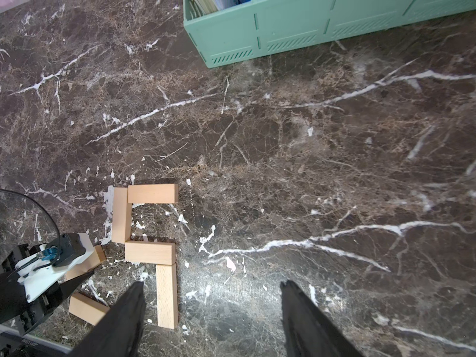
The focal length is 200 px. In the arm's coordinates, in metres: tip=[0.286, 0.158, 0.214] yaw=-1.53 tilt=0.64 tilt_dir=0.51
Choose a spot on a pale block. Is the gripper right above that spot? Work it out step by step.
Pale block: at (141, 252)
Where the gripper would land: (259, 231)
Gap right in the image ≈ -0.189 m
Gap up in the image ≈ -0.038 m
Image right, in the arm's axes = (cos(yaw), sin(yaw)) = (cos(-1.53), sin(-1.53)) = (0.041, -0.999)
Image up, in the arm's axes = (-sin(yaw), cos(yaw)) = (0.999, 0.041)
Move = gap right · image right + gap up · image up = -0.189 · (0.041, -0.999) + (-0.038) · (0.999, 0.041) = (-0.046, 0.187) m
Target = tip + move = (0.286, 0.158) + (-0.046, 0.187) = (0.240, 0.345) m
Distance to move = √((-0.046)² + 0.187²) = 0.193 m
Lined up (within 0.02 m)? 0.193 ≥ 0.02, so no
